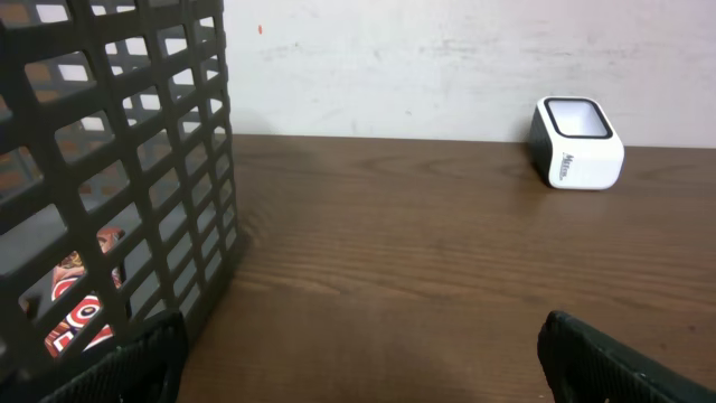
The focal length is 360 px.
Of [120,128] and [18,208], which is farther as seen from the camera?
[120,128]

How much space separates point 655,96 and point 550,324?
2.067 feet

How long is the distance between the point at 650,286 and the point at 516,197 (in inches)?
6.49

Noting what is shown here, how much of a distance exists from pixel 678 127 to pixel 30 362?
777 millimetres

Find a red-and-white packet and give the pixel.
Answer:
[77, 319]

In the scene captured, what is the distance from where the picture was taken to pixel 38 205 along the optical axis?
12.3 centimetres

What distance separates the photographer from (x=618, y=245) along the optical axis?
37.4cm

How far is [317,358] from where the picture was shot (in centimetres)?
26.7

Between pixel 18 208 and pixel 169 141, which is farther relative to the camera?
pixel 169 141

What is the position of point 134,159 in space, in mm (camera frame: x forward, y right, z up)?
(169, -106, 20)

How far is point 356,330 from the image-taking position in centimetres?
28.7

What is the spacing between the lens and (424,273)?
34.2cm

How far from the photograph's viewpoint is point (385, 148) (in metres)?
0.573

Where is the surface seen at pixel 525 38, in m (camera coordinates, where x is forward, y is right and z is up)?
(0.509, 0.233, 0.231)

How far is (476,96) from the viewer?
0.558 m

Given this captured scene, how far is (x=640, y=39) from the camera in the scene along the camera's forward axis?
1.647 ft

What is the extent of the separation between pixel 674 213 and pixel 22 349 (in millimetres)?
571
